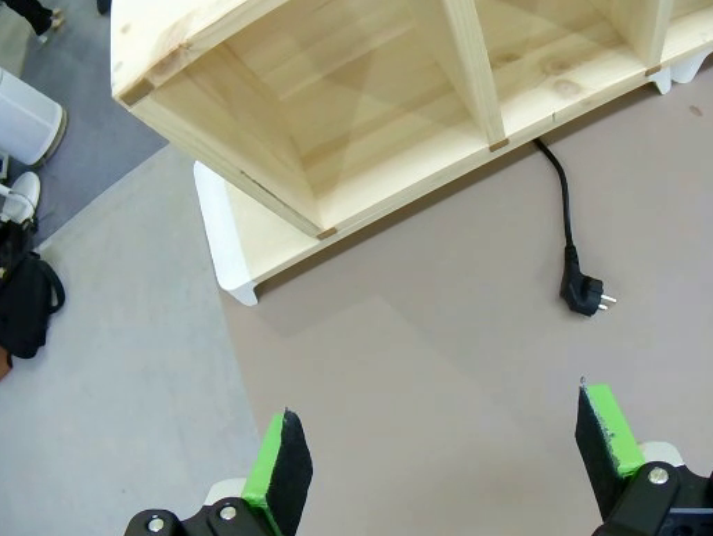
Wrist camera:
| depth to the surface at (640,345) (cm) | 42.2 |
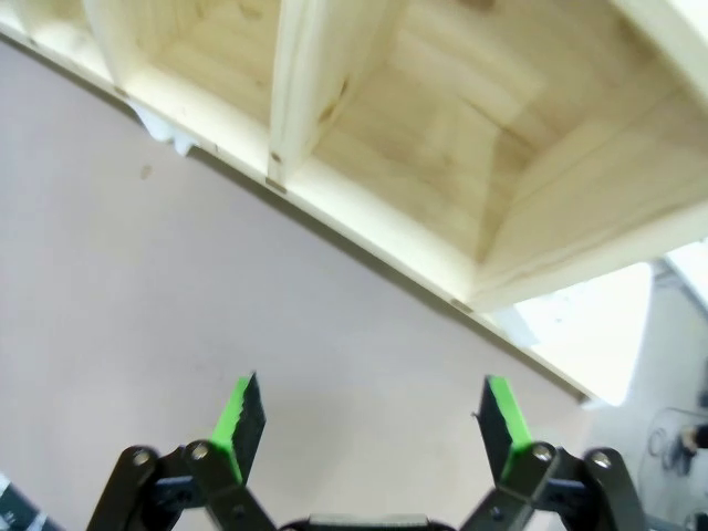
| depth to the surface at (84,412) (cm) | 29.8 |
